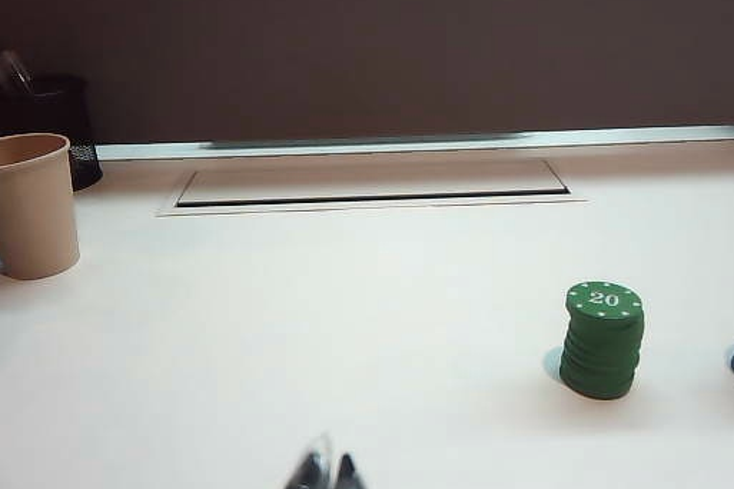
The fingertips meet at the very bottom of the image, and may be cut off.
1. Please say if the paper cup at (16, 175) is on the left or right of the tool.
left
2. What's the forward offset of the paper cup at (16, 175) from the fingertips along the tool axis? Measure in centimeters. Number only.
33
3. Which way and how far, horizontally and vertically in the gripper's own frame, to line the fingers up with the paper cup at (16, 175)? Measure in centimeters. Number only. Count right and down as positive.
(-24, 10)
